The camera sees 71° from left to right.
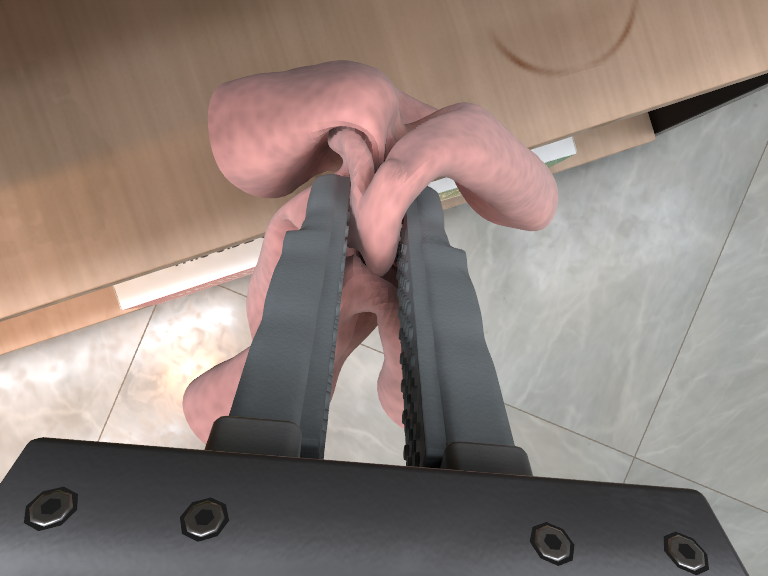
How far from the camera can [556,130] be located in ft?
1.156

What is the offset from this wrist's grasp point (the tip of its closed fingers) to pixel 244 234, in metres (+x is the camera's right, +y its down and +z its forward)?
(-0.085, -0.008, 0.174)

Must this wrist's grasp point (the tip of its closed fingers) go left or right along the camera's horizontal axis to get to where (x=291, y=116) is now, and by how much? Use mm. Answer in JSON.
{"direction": "left", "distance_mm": 24}

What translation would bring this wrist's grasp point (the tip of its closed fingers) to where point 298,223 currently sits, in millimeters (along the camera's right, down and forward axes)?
(-25, 5, 9)

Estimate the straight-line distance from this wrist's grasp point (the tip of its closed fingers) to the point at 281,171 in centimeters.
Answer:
3.4

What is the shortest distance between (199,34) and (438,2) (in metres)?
0.152

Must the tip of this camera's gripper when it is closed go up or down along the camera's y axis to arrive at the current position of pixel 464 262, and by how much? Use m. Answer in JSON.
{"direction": "down", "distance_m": 0.020}

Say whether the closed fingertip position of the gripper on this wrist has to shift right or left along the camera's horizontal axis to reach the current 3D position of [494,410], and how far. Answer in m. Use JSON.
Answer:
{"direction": "right", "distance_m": 0.021}

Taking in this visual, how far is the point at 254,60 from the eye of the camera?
1.108 ft

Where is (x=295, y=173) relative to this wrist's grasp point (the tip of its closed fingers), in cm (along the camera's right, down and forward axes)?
(-2.8, -1.4, 2.2)

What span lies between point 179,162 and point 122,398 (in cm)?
55.9

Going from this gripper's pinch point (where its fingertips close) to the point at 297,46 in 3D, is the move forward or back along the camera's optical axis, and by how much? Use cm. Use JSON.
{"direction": "forward", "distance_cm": 17.3}

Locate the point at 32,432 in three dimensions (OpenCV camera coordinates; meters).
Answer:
(-0.503, 0.207, 0.769)

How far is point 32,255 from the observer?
33.2 centimetres

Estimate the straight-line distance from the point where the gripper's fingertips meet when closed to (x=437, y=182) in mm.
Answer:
456

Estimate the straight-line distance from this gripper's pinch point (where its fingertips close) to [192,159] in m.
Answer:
0.214

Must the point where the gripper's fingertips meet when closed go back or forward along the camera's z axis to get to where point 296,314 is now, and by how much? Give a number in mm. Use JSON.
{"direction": "back", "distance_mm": 65}

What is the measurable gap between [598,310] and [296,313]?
2.621 feet

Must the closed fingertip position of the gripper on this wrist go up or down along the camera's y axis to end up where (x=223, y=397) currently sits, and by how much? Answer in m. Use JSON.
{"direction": "down", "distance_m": 0.059}

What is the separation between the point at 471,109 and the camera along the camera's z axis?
169mm
